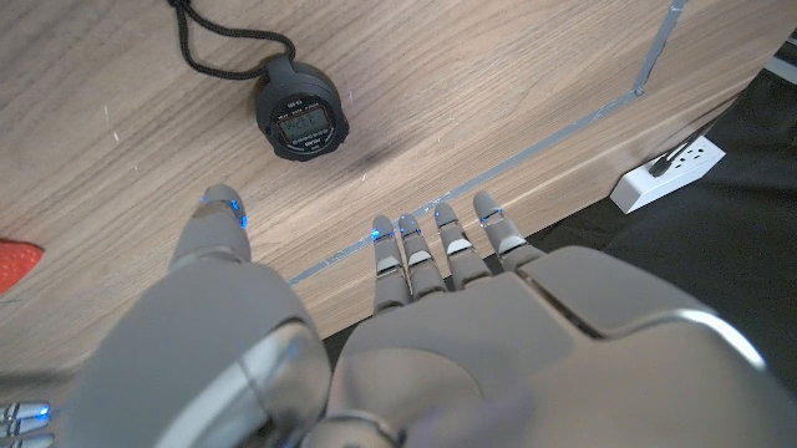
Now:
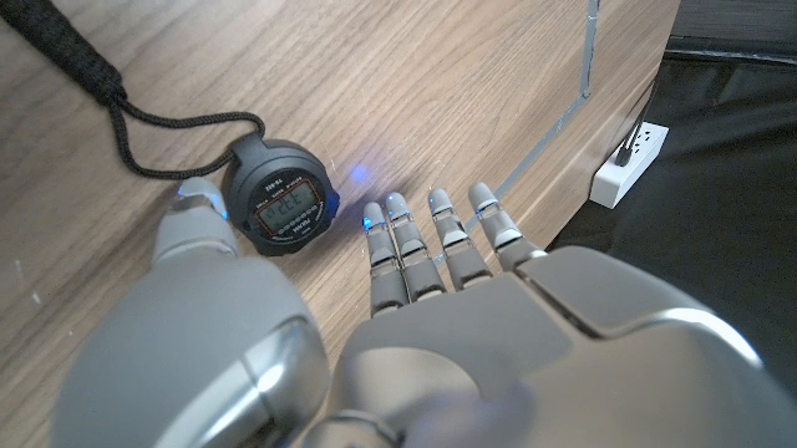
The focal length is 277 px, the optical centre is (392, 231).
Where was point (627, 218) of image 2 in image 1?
[632, 228]
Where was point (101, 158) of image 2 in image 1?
[167, 46]
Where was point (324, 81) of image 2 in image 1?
[356, 20]
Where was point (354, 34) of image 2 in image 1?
out of view
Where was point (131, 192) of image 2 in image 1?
[185, 77]
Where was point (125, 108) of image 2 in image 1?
[188, 12]
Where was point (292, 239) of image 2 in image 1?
[302, 151]
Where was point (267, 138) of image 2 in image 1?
[296, 61]
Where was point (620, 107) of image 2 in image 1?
[685, 112]
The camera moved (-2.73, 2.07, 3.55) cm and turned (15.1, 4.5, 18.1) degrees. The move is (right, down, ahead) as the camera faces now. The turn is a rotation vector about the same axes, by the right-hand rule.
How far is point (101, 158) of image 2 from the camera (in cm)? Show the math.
In image 1: (167, 46)
Lens distortion: small, but non-square pixels can throw off triangulation
Depth by eye ≈ 11.8 cm
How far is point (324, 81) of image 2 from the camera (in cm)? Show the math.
In image 1: (356, 20)
Lens distortion: small, but non-square pixels can throw off triangulation
Depth by eye ≈ 15.7 cm
